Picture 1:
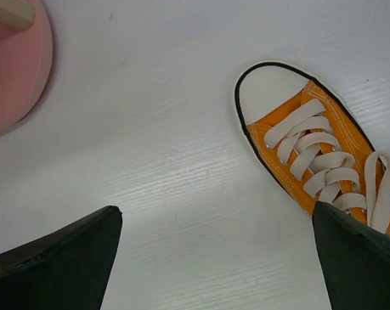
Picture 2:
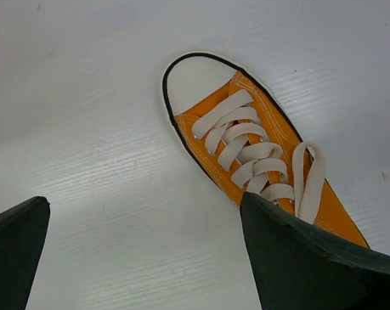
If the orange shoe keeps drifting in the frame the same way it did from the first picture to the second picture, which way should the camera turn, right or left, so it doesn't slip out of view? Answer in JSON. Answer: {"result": "left"}
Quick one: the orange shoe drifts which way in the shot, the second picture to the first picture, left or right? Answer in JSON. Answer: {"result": "right"}
